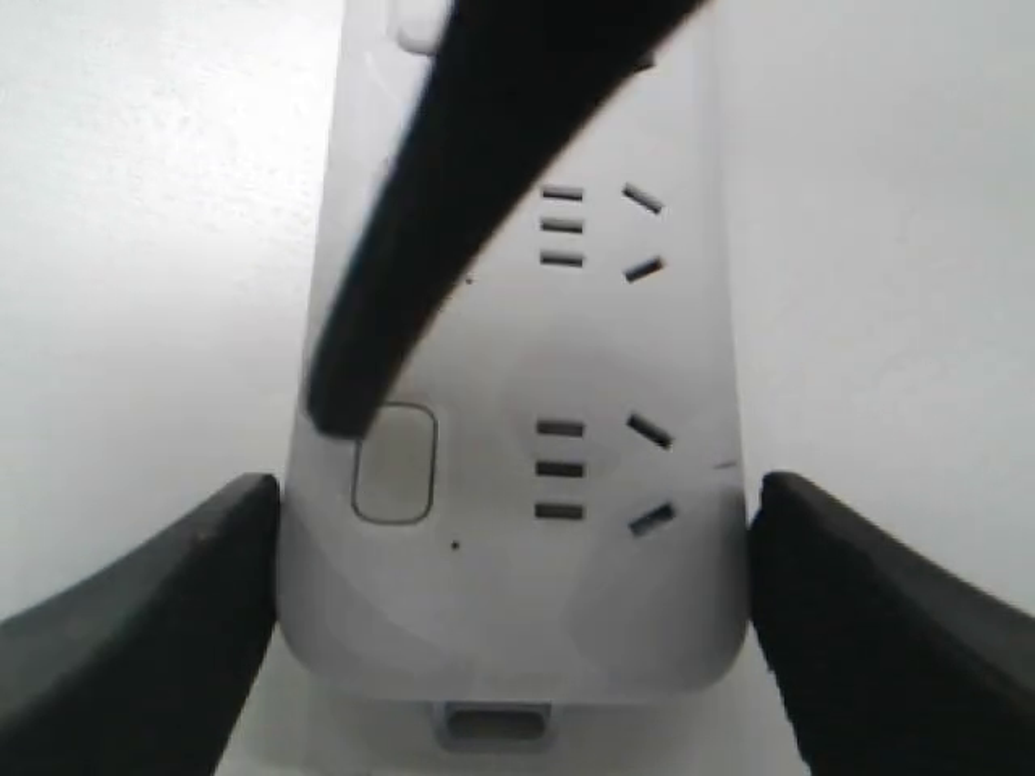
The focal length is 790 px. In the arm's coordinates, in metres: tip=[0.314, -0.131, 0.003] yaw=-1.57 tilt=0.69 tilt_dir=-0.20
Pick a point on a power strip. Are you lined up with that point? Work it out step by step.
Power strip: pixel (518, 582)
Spot straight below the gripper: (525, 563)
Offset right in the image ~ -0.003 m
Offset up in the image ~ -0.003 m
Image right, in the arm's axes = (cos(yaw), sin(yaw)) = (cos(-1.57), sin(-1.57)) = (0.001, -1.000)
Image up, in the arm's axes = (-sin(yaw), cos(yaw)) = (1.000, 0.001)
Move = offset right * image right + offset up * image up = -0.003 * (0.001, -1.000) + (-0.003) * (1.000, 0.001) = (-0.003, 0.003) m
Goal = tip + move = (0.314, -0.131) + (-0.003, 0.003) = (0.311, -0.128) m
Distance to move = sqrt((-0.003)**2 + 0.003**2) = 0.004 m
Lined up (within 0.02 m)? 0.004 < 0.02, so yes
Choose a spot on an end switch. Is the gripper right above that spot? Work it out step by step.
End switch: pixel (392, 466)
Spot straight below the gripper: (525, 563)
Offset right in the image ~ -0.021 m
Offset up in the image ~ 0.012 m
Image right, in the arm's axes = (cos(yaw), sin(yaw)) = (cos(-1.57), sin(-1.57)) = (0.001, -1.000)
Image up, in the arm's axes = (-sin(yaw), cos(yaw)) = (1.000, 0.001)
Move = offset right * image right + offset up * image up = -0.021 * (0.001, -1.000) + 0.012 * (1.000, 0.001) = (0.012, 0.021) m
Goal = tip + move = (0.314, -0.131) + (0.012, 0.021) = (0.326, -0.110) m
Distance to move = sqrt(0.012**2 + 0.021**2) = 0.024 m
Lined up (within 0.02 m)? 0.024 >= 0.02, so no
